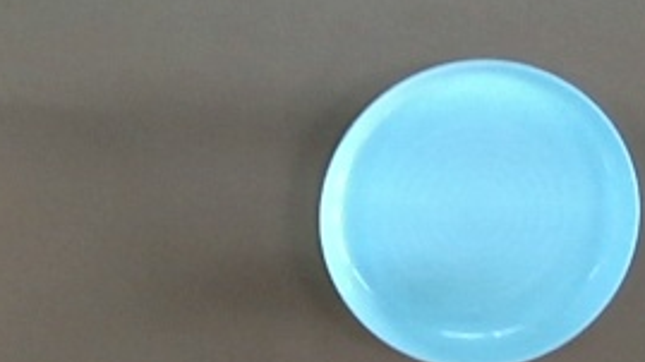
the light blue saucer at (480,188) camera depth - 54.8 centimeters
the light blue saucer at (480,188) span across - 18.4 centimeters
